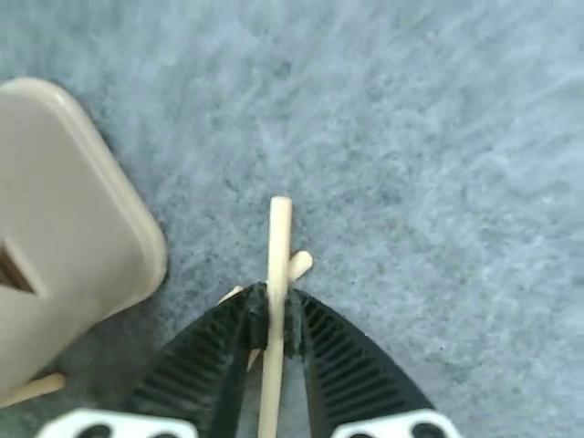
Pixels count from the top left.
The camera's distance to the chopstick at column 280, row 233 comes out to 10.8 centimeters.
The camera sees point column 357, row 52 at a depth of 9.4 centimeters.
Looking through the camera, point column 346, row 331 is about 10.2 centimeters away.
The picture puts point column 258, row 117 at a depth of 10.2 centimeters.
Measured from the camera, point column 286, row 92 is 9.9 centimeters away.
